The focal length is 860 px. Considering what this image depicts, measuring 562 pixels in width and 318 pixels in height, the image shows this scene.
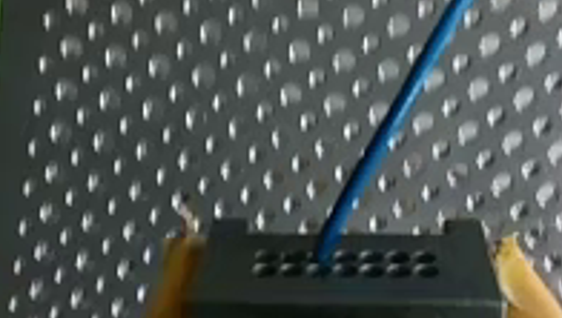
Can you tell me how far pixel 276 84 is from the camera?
380 mm

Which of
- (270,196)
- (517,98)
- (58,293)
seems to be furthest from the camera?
(58,293)

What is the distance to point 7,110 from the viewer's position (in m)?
0.40

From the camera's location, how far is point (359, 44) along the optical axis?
371mm

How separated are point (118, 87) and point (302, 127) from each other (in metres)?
0.08

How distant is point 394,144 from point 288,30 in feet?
0.23

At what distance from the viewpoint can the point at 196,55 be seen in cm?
38.2

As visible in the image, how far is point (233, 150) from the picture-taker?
1.281 ft

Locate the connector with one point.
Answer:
(348, 293)

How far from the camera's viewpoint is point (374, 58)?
371 mm

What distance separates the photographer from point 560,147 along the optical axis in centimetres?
37.1

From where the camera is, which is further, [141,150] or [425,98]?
[141,150]

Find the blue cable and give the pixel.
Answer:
(434, 53)

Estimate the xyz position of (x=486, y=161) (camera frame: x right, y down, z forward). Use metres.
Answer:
(0.091, 0.001, 0.378)

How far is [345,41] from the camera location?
0.37 meters

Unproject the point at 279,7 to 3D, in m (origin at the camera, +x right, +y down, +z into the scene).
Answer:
(-0.001, -0.066, 0.372)

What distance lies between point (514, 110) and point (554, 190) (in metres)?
0.04

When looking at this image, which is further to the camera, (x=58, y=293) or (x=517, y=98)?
(x=58, y=293)

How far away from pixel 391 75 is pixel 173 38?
0.10 metres
